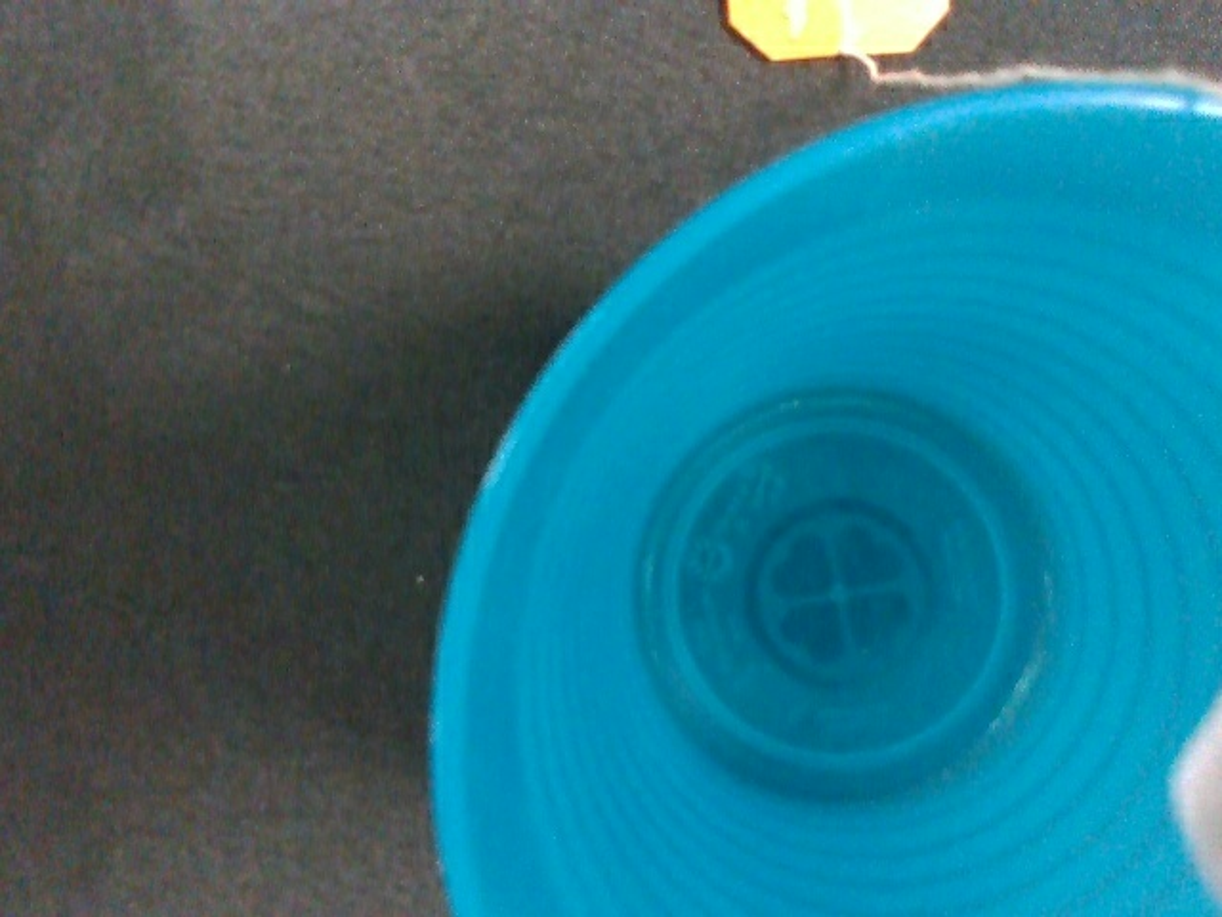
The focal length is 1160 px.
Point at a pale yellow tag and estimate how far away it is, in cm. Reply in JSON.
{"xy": [791, 29], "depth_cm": 15.3}
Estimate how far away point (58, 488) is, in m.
0.156
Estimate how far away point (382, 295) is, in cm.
15.4
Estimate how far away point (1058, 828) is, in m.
0.127
